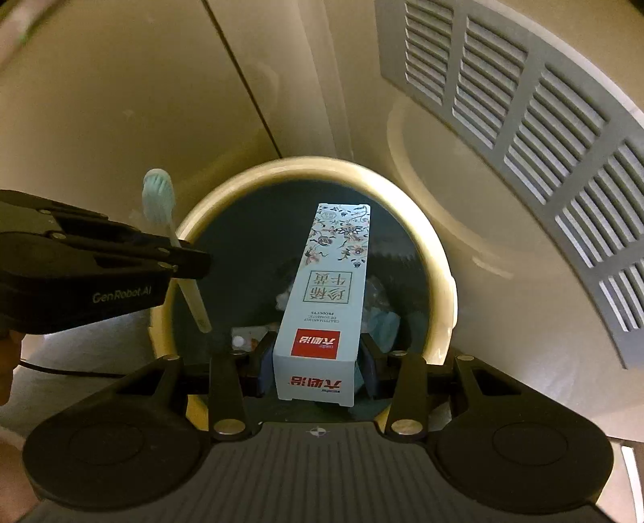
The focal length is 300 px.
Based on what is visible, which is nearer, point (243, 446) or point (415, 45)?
point (243, 446)

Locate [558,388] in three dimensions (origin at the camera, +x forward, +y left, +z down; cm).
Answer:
(14.8, -16.5, 8.4)

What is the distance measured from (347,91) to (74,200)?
0.818ft

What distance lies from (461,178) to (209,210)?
230mm

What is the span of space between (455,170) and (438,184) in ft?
0.09

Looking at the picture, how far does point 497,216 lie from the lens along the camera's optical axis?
13.9cm

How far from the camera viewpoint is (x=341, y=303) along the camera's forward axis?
13.8 centimetres

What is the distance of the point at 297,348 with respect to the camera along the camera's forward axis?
121mm

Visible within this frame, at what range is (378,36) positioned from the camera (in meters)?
0.12

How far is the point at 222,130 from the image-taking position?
0.799 ft

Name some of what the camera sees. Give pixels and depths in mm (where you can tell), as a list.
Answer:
- grey louvred vent [523,133]: 89 mm
- toothbrush [160,200]
- long pale-blue toothpaste box [326,290]: 144 mm

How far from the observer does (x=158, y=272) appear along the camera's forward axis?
4.75 inches

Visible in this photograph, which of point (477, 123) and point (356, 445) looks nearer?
point (356, 445)

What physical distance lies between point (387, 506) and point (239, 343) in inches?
15.95

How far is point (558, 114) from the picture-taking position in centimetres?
6.8

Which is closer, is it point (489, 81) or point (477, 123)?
point (489, 81)

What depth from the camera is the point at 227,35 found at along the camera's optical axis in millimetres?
167

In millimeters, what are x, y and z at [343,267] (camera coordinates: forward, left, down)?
(155, -12, 0)
